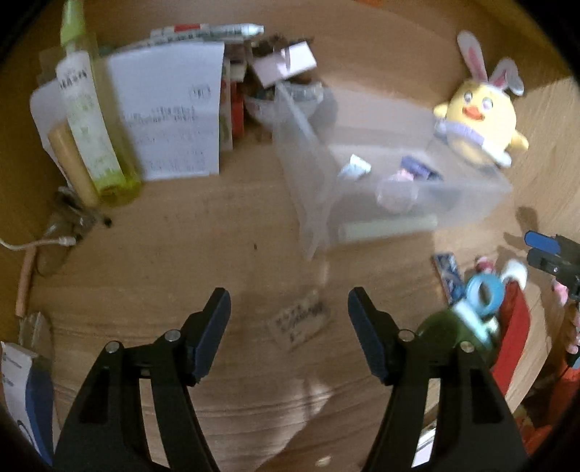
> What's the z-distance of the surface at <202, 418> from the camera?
Around 3.7 inches
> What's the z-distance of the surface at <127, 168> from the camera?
Around 6.7 inches
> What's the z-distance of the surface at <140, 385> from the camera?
Around 3.8 inches
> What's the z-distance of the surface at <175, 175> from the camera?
Around 8.2 inches
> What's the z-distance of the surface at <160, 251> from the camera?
Around 6.2 inches
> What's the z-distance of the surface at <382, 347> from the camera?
Around 2.7 inches
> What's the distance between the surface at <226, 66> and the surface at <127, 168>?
Around 5.4 inches
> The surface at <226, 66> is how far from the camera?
Around 6.5 inches
